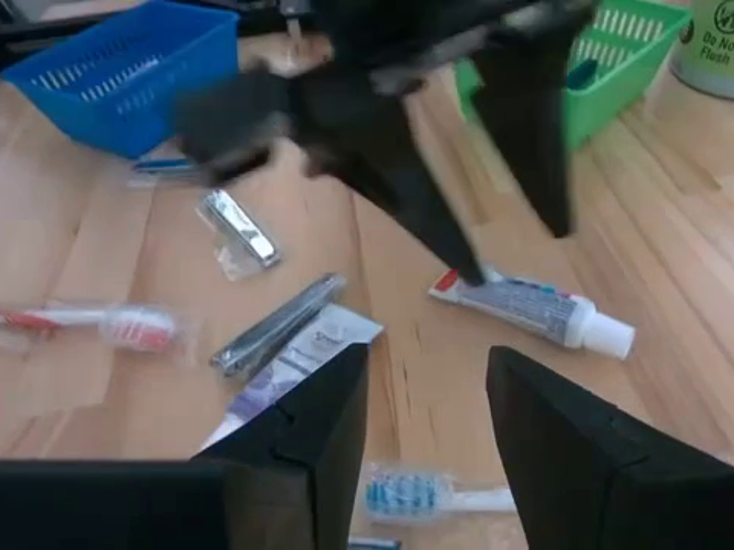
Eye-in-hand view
Between the point at [624, 439] and the point at [121, 139], the more distant from the lens is the point at [121, 139].
Between the point at [291, 401] and the point at [216, 196], the more distant from the lens is the point at [216, 196].
Between the point at [630, 323] and the point at [405, 142], the more distant from the lens is the point at [630, 323].
Looking through the camera, the point at [548, 300] is about 9.1 inches away.
